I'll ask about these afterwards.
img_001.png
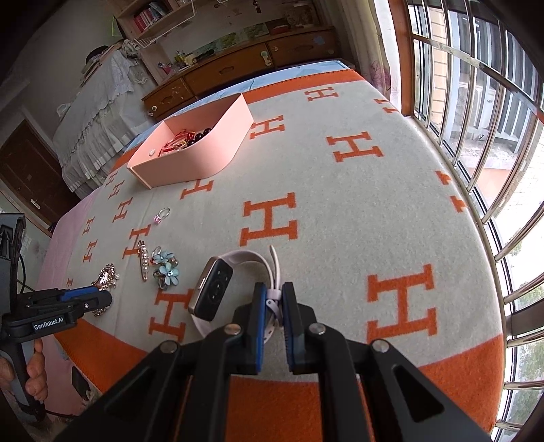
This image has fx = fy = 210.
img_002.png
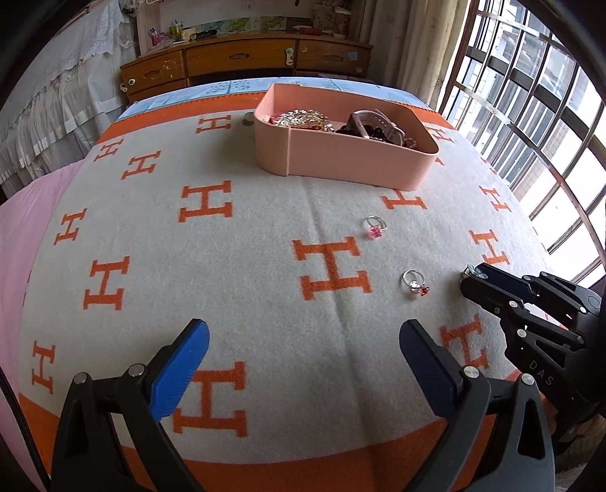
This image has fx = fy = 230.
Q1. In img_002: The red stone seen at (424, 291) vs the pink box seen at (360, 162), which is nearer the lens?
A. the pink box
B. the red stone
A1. B

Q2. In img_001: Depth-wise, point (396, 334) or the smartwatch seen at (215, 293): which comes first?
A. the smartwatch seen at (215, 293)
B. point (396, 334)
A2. B

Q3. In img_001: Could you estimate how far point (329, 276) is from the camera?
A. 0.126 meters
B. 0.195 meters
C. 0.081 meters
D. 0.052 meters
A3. A

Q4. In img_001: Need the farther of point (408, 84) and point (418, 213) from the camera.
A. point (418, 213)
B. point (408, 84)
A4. B

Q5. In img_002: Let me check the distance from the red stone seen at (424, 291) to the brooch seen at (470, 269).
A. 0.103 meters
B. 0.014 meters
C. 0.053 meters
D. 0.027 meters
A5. C

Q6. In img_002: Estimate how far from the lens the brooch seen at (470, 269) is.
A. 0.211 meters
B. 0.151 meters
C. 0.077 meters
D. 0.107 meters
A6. B

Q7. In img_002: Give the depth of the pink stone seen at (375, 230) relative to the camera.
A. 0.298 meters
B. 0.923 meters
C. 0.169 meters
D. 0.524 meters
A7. C

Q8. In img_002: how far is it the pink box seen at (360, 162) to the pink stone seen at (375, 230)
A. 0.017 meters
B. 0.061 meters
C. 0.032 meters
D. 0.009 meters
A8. B

